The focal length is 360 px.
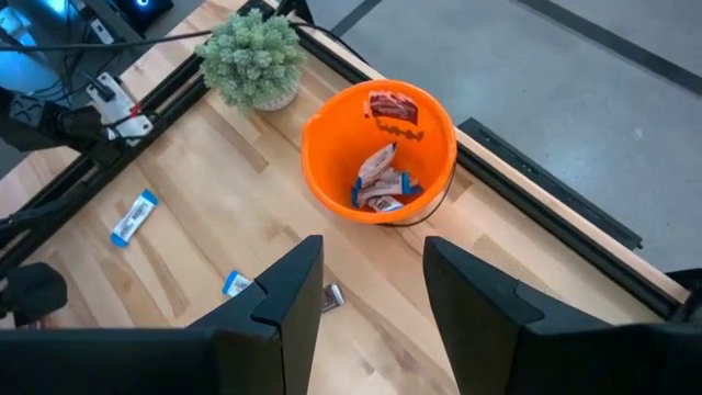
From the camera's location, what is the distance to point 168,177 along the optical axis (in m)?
0.60

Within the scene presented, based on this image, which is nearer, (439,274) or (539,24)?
(439,274)

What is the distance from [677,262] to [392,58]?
1.29 meters

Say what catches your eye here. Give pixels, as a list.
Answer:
- orange bucket (330,187)

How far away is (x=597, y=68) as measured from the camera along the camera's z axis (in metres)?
1.41

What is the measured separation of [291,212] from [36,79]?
2121 millimetres

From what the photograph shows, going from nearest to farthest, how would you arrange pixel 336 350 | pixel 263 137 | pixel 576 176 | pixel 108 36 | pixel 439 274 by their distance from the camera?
1. pixel 439 274
2. pixel 336 350
3. pixel 263 137
4. pixel 576 176
5. pixel 108 36

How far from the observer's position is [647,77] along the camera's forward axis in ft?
4.46

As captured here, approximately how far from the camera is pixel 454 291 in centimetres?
8.3

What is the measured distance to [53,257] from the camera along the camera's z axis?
0.59 metres

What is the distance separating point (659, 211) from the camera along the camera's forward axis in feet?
3.90

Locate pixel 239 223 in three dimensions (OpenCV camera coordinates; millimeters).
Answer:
(-166, 43, 544)

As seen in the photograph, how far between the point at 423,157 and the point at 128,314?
0.49 meters

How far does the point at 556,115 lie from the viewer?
137.6cm

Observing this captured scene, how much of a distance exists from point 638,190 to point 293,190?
1287 mm

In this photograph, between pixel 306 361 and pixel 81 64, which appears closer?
pixel 306 361

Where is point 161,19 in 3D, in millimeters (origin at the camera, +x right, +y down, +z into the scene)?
(-1098, -1030, 2077)

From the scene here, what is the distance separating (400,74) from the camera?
1583mm
